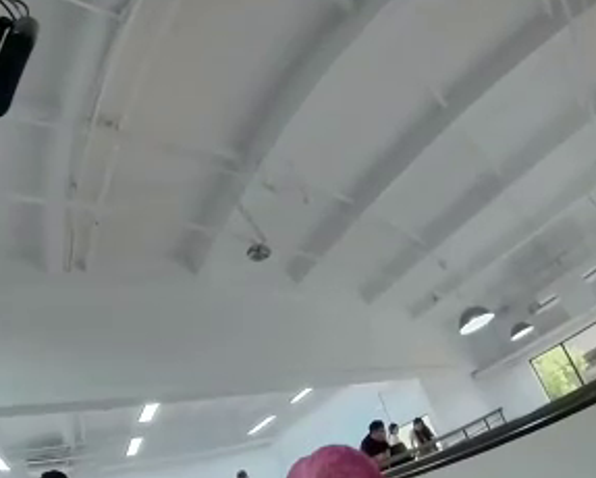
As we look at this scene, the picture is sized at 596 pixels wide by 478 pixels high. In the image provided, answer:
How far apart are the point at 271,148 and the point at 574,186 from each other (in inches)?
181.17

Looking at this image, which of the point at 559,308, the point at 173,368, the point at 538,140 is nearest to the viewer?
the point at 173,368

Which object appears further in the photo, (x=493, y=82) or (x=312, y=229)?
(x=312, y=229)

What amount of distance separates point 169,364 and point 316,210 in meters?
2.254

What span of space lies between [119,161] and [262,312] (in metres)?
2.259

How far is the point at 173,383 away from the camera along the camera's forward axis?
8.761ft

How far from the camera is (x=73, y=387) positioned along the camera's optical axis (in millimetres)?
2158

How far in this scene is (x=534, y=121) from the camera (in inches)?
134.11

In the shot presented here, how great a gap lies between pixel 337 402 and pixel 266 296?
8.838 ft

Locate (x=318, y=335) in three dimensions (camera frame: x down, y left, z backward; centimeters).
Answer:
(126.7, -26.3, -403.3)

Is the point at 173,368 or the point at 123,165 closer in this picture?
the point at 123,165

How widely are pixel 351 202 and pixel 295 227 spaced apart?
2.342ft

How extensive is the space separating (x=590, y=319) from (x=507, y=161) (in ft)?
11.742

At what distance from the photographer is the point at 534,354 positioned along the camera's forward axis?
4.719m

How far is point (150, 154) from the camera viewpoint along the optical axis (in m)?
2.533

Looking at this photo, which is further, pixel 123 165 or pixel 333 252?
pixel 333 252

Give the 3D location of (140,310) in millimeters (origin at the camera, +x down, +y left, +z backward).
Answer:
(624, 1590, -2986)

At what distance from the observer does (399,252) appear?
4.639 metres

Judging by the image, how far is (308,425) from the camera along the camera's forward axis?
201.89 inches

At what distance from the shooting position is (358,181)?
3628 millimetres

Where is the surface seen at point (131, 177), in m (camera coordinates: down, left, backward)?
(-0.552, 1.334, -2.578)

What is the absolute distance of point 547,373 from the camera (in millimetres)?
4379

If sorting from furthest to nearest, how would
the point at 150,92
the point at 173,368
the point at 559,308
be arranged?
the point at 559,308, the point at 173,368, the point at 150,92
